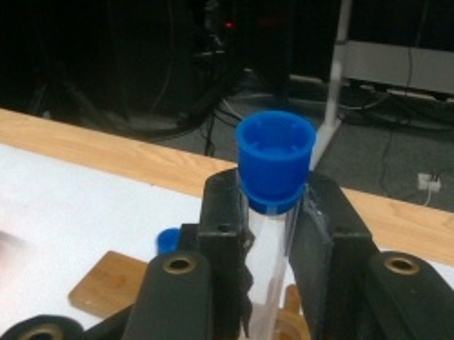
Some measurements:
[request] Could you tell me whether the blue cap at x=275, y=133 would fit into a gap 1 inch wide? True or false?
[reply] True
